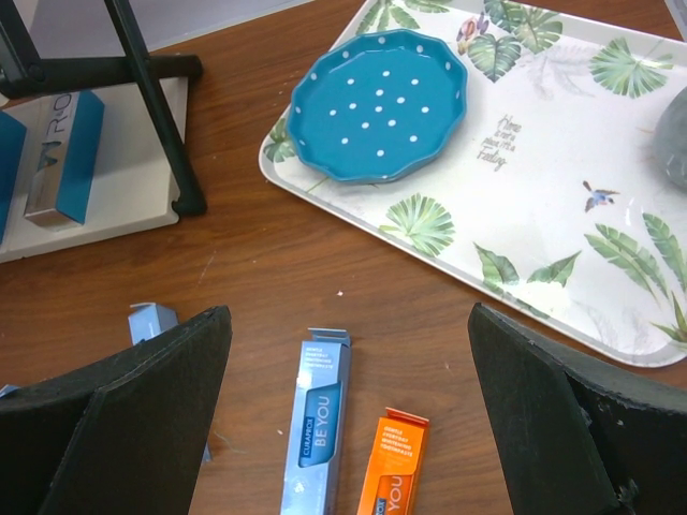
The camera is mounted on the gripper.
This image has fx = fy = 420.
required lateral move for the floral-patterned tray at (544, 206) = right
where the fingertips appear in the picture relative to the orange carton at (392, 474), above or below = above
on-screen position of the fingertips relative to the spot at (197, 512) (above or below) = above
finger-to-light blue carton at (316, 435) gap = 23.9 cm
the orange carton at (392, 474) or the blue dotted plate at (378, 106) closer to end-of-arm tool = the orange carton
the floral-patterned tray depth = 38.7 cm
